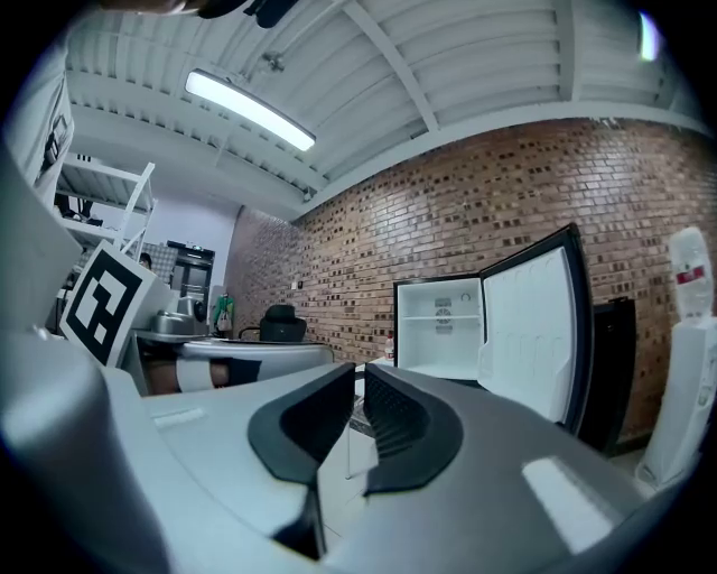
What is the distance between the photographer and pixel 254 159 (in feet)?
5.421

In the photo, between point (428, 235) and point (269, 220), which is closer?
point (428, 235)

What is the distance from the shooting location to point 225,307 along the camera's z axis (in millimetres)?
3689

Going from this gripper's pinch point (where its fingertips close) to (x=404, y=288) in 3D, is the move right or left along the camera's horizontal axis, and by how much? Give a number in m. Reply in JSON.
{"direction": "right", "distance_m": 0.229}

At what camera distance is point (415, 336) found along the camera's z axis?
89.4 cm

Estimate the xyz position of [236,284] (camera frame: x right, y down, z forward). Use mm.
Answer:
(-3330, 46, 4007)

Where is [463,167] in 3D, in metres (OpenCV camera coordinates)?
(0.783, -0.867, 1.009)

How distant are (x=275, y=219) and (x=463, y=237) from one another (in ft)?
10.220

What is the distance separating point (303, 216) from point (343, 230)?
93.8 centimetres

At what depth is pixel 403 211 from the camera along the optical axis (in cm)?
128.7

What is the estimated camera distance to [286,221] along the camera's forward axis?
2.564 meters

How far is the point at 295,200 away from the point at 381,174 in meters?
1.368

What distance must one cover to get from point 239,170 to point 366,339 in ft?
7.887

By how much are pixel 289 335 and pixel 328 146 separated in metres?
2.079

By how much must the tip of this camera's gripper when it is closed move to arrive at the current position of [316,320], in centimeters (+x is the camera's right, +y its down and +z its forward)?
(-44.4, 34.2, 161.5)

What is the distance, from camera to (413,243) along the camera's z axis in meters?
1.196

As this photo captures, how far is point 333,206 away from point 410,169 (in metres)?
0.948

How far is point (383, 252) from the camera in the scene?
134.8 cm

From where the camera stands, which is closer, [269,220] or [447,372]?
[447,372]

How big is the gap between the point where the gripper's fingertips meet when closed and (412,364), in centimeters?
84.5

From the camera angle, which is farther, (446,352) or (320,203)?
(320,203)

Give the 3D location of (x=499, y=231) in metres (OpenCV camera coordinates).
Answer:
(0.861, -0.315, 0.843)

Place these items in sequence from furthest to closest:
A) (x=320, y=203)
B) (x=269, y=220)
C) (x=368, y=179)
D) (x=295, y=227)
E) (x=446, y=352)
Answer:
1. (x=269, y=220)
2. (x=295, y=227)
3. (x=320, y=203)
4. (x=368, y=179)
5. (x=446, y=352)

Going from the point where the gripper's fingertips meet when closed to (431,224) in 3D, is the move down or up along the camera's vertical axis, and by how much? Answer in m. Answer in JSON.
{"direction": "up", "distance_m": 0.470}

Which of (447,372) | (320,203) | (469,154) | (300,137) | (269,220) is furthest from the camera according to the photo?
(269,220)

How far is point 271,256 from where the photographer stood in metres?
2.690

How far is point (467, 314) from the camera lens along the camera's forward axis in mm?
762
